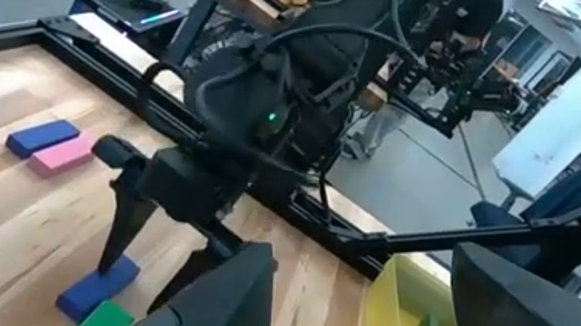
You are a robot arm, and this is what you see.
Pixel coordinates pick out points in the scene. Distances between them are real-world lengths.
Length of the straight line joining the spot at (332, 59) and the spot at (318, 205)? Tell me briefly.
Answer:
Estimated: 0.346 m.
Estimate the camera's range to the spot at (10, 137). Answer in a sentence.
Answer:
The camera is 0.500 m from the spot at (10, 137).
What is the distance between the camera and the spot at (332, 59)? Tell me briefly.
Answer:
Maybe 0.419 m.
